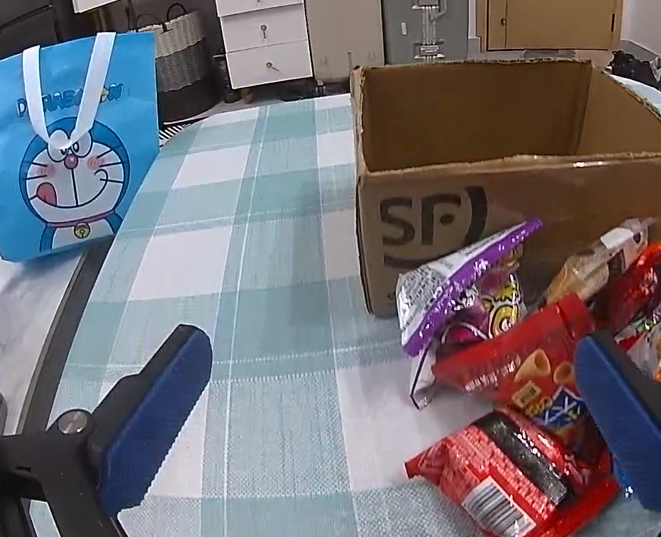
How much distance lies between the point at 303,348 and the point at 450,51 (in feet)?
7.109

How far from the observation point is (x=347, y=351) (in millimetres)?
328

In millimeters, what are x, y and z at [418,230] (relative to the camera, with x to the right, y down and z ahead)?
(56, -24, 276)

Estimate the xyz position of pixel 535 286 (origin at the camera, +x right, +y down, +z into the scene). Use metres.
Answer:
(0.155, 0.017, 0.309)

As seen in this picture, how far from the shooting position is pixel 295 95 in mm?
2264

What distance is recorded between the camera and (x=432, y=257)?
0.959 feet

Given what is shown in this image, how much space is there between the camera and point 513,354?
0.221 m

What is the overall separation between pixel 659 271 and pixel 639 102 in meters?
0.173

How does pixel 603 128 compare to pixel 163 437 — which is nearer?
pixel 163 437

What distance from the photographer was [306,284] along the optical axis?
1.276 feet

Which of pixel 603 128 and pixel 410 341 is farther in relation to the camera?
pixel 603 128

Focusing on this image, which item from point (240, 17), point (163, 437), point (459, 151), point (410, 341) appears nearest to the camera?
point (163, 437)

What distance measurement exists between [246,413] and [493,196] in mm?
224

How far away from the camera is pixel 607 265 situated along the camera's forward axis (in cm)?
22.2

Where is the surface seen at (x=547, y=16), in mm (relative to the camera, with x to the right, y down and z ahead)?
(1444, -1692, 2342)

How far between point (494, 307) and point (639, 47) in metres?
3.287

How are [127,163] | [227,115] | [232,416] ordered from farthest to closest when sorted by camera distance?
[227,115] > [127,163] > [232,416]

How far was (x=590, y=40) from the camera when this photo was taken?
2443 mm

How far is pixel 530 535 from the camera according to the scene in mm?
182

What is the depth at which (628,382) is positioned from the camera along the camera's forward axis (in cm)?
7.8

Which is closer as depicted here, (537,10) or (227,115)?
(227,115)

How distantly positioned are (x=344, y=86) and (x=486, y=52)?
1146 millimetres

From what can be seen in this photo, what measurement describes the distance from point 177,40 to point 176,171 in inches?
75.01
